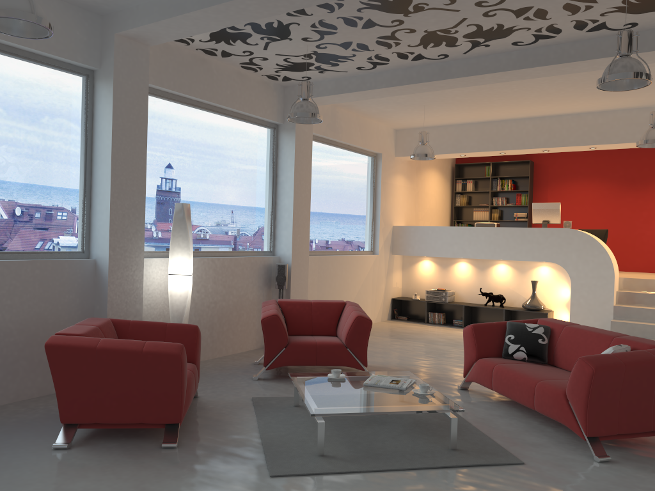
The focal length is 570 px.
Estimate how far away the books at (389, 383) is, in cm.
461.4
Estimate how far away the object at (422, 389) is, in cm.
437.1
